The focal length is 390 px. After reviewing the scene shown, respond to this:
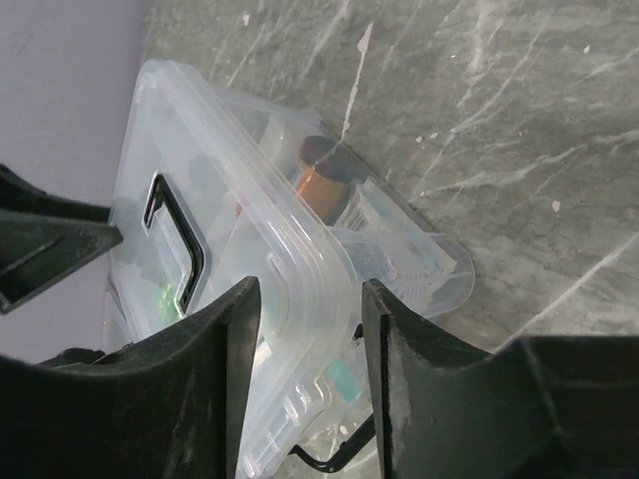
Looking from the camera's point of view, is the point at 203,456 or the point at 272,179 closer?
the point at 203,456

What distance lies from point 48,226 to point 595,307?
326 mm

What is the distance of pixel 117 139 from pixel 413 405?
741 millimetres

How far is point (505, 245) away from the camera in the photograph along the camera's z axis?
0.705 ft

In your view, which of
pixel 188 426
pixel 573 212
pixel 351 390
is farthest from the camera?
pixel 351 390

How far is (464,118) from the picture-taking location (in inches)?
9.09

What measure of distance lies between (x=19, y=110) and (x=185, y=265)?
570 millimetres

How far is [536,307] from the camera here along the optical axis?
0.20m

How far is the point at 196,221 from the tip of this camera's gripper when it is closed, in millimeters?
83

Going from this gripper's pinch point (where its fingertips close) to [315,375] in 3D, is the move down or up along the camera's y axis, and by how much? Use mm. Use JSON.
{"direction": "down", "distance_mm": 38}

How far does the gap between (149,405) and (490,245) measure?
0.20 metres

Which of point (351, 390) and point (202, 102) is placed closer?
point (202, 102)

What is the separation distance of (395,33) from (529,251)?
0.17 metres

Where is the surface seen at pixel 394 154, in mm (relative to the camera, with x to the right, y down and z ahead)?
(46, -56, 268)

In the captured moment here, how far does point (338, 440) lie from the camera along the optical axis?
311mm

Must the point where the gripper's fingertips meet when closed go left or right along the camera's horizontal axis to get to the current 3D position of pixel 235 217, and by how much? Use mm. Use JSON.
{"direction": "left", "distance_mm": 37}

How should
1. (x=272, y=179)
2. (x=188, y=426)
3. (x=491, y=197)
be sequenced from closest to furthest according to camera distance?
1. (x=188, y=426)
2. (x=272, y=179)
3. (x=491, y=197)

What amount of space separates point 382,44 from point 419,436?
0.27m

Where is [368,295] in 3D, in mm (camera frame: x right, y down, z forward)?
(13, 18, 122)

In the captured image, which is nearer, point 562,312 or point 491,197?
point 562,312

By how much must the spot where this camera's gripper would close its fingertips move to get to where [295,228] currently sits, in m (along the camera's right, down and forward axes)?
(-0.009, -0.020, 0.003)

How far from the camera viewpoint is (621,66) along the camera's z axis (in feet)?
0.58

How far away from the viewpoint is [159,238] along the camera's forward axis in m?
0.23

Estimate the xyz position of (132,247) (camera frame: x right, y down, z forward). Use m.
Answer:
(-0.132, 0.008, 0.265)

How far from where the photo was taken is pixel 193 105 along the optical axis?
202mm

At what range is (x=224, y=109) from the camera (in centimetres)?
20.5

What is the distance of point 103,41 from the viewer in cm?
61.0
